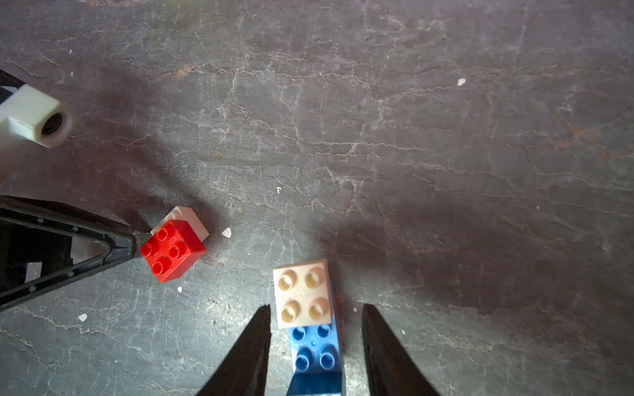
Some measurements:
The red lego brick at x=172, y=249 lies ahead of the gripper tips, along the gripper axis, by 6.8 cm.
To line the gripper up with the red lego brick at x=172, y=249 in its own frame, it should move 10.6 cm left and 2.1 cm down.
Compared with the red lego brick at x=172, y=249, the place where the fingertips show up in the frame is lower.
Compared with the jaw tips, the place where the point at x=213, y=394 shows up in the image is lower.
